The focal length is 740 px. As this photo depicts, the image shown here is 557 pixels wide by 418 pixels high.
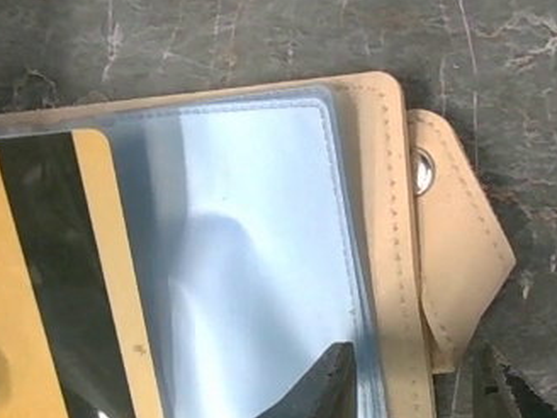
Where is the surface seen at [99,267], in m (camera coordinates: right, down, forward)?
(-0.031, 0.011, 0.141)

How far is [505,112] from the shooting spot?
0.471 feet

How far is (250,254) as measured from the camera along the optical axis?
144mm

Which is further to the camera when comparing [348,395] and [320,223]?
[320,223]

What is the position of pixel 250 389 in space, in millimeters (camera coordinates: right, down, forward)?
(-5, 36, 148)

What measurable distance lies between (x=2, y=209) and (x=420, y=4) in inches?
3.40

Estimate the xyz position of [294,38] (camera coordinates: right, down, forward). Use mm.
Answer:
(4, -35, 157)

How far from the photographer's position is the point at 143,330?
14.6cm

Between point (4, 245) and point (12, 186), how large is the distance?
11 mm

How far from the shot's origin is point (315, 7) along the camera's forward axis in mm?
155

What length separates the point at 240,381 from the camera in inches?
5.82

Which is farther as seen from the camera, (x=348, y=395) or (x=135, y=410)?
(x=135, y=410)

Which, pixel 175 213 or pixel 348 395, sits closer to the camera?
pixel 348 395

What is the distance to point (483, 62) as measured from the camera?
144mm

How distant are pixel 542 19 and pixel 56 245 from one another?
10.0cm

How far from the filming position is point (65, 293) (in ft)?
0.468

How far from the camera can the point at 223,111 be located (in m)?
0.142

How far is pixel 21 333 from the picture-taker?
14.6 centimetres

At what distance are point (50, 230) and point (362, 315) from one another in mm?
58

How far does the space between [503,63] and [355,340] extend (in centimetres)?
6.2

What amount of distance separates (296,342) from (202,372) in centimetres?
1.9
